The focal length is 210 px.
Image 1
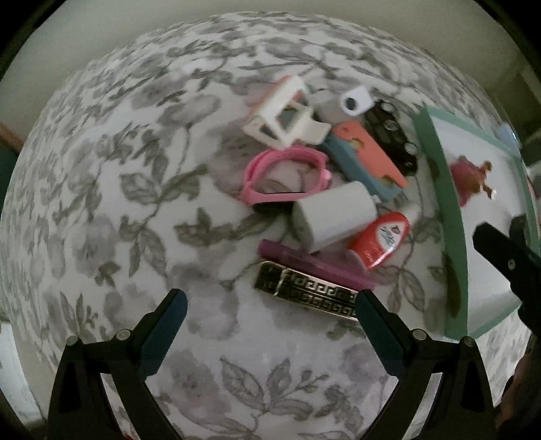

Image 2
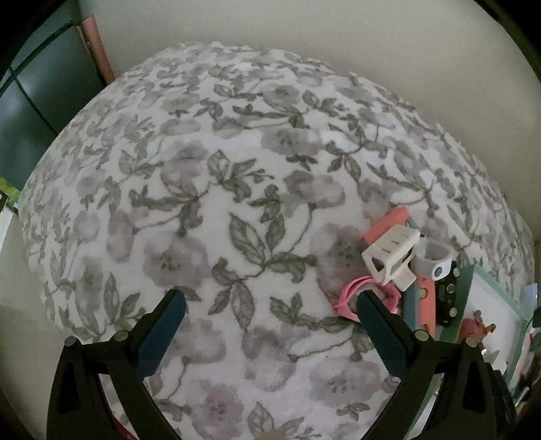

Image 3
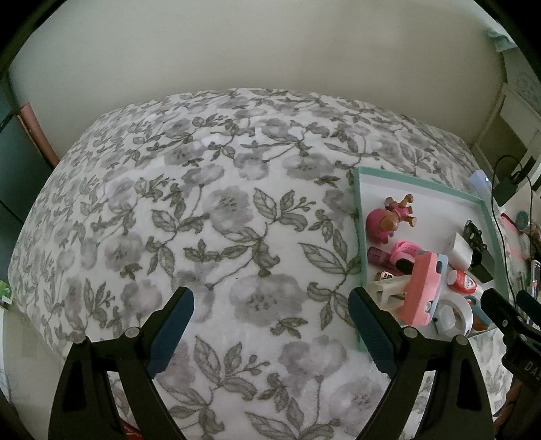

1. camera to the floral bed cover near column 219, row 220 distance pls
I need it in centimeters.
~25.8 centimetres
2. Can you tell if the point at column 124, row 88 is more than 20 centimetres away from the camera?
yes
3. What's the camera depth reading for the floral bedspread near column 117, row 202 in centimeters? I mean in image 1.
~15.5 centimetres
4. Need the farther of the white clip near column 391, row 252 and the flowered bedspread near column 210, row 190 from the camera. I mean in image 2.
the flowered bedspread
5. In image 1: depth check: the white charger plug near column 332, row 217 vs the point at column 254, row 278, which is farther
the point at column 254, row 278
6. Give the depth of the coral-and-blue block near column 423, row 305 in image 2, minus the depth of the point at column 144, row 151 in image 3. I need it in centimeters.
-18.8 centimetres
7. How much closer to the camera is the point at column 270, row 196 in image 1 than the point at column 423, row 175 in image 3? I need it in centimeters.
16.1 centimetres
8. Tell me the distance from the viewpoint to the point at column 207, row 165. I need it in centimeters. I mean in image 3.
~30.7 centimetres
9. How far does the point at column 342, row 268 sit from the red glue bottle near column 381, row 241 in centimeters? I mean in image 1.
~3.3 centimetres
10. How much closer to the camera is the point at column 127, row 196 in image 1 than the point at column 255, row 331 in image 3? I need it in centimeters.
3.7 centimetres
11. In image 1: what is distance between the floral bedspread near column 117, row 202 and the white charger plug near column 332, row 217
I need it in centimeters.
~18.3 centimetres
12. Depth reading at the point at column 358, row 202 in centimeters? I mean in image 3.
~24.1 centimetres
